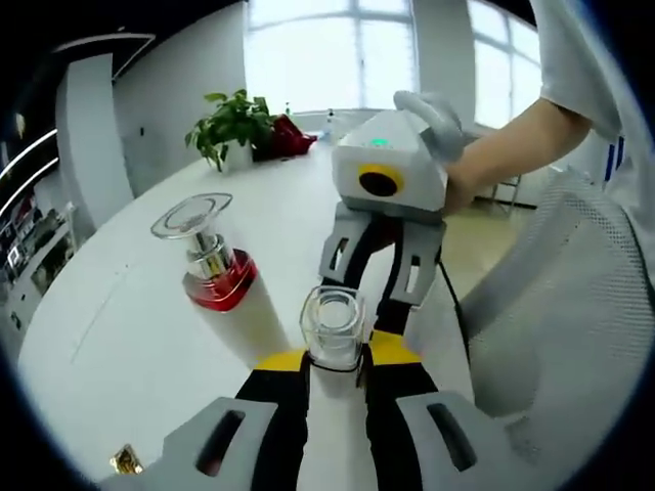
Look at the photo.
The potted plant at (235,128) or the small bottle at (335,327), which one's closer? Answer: It looks like the small bottle is nearer.
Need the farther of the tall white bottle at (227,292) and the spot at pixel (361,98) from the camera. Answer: The spot at pixel (361,98), it's more distant.
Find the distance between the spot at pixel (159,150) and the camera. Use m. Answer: The camera is 2.019 m from the spot at pixel (159,150).
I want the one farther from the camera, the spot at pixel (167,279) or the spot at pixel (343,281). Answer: It's the spot at pixel (167,279).
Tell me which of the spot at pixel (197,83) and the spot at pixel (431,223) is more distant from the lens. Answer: The spot at pixel (197,83) is the more distant one.
